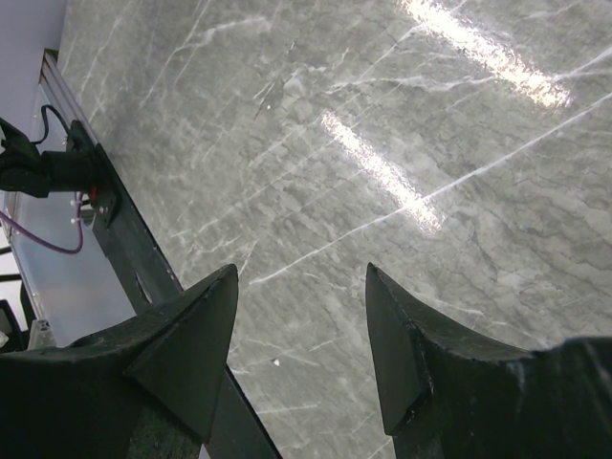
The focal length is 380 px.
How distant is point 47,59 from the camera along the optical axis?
0.697m

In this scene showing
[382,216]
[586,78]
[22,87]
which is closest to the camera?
[586,78]

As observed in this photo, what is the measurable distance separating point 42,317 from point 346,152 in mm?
912

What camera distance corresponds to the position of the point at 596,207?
19.9 centimetres

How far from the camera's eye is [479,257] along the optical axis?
239 millimetres

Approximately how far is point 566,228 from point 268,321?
265mm

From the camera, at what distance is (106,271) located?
23.82 inches

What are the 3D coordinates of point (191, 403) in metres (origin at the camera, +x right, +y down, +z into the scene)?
(-0.031, 0.044, 0.094)

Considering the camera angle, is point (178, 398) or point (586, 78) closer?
point (178, 398)

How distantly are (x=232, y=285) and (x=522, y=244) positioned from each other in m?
0.176

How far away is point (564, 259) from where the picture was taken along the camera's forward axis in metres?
0.210

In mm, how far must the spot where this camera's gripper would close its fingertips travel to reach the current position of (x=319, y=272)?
177

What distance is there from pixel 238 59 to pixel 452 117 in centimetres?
22.4

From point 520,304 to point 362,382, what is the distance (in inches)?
5.57

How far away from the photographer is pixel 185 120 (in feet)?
1.410

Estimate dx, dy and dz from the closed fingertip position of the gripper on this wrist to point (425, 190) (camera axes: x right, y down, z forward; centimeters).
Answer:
(8.2, -4.4, 10.9)

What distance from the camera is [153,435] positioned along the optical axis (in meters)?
0.075

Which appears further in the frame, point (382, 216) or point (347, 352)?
point (347, 352)

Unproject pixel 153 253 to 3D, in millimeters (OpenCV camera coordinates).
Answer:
(-215, 35, 503)

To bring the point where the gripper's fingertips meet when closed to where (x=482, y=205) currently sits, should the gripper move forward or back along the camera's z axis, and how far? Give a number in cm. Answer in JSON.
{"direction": "forward", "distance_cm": 8.6}

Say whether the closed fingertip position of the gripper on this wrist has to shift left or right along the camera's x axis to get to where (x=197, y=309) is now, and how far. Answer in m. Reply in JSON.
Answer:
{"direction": "left", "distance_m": 0.025}

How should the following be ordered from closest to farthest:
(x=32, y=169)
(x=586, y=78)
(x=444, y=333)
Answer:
(x=444, y=333), (x=586, y=78), (x=32, y=169)

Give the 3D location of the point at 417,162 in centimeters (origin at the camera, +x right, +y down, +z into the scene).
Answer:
(7.2, -4.5, 26.0)

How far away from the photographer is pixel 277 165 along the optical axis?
0.345 meters

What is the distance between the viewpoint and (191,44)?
41.1cm

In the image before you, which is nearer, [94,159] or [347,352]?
[347,352]
